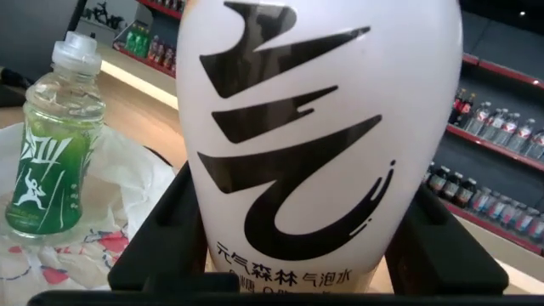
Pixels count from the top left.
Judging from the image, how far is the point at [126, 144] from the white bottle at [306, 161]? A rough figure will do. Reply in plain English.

The distance from the point at [126, 144] to the white bottle at [306, 161] is 16 in.

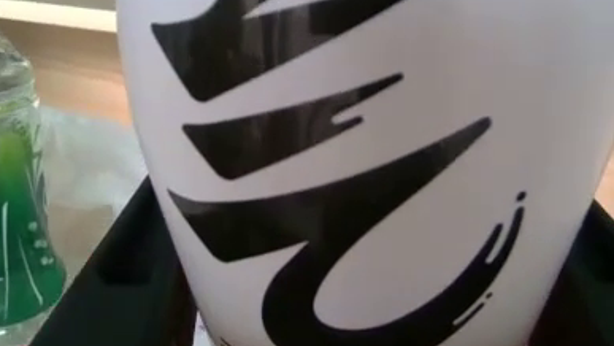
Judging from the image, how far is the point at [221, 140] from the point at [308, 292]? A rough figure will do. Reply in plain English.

The distance from the point at [221, 140] to the point at [308, 292] is 1 in.

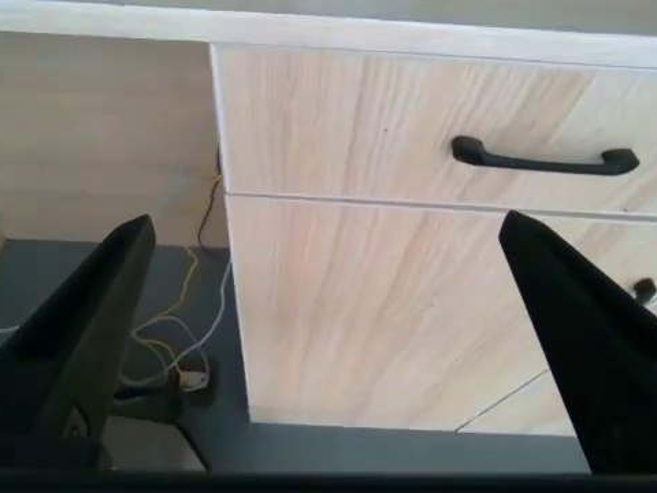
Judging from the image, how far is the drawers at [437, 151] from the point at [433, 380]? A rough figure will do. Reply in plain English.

The distance from the drawers at [437, 151] to the point at [433, 380] is 22 in.

